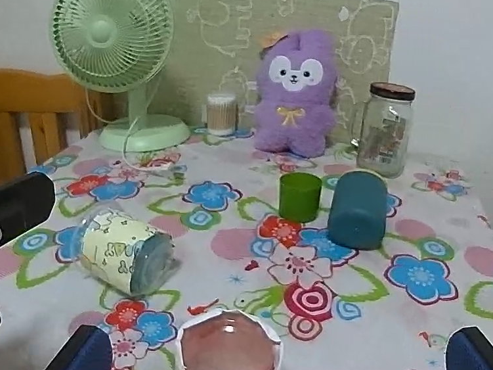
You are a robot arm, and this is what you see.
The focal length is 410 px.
Let me know the depth of the green cup. Round it. Tell me briefly. Answer: That's 47 centimetres.
how wide would u say the green cup is
Round it. Tell me briefly. Answer: I'd estimate 5 centimetres.
